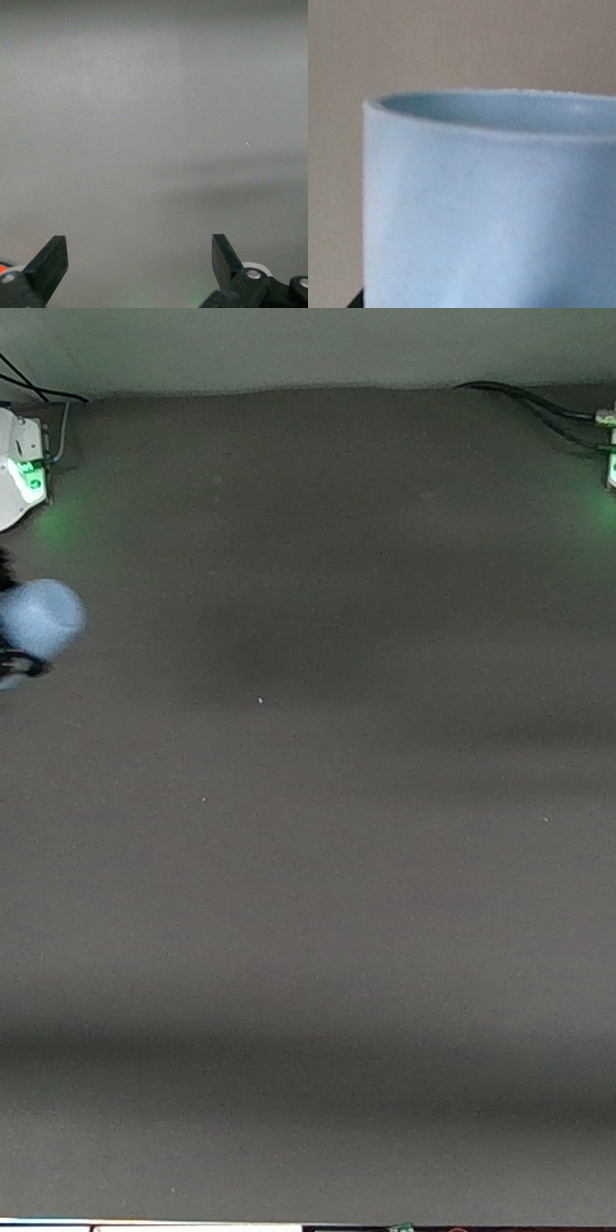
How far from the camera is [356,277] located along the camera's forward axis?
77.7 centimetres

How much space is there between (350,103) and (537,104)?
0.451 m

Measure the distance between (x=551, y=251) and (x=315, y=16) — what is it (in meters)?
0.494

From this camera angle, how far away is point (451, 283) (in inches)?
4.22

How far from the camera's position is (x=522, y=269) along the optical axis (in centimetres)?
10.2

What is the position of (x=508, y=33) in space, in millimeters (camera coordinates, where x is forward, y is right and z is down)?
(509, 40, -103)

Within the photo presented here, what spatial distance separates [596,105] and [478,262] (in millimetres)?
86

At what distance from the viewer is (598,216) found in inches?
3.86

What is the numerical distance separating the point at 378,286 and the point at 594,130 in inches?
3.36

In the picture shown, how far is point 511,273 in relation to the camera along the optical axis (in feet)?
0.335

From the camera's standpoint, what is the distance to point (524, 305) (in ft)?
0.339

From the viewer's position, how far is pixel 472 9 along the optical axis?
504 millimetres

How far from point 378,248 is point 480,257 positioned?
0.024 metres

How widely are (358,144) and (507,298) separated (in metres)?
0.546

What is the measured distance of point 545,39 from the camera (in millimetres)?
502

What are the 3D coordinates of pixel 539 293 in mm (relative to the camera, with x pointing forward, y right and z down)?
(102, 13, 23)

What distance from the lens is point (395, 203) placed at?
0.367 ft

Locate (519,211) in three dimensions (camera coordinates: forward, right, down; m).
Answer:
(0.098, 0.009, 0.009)
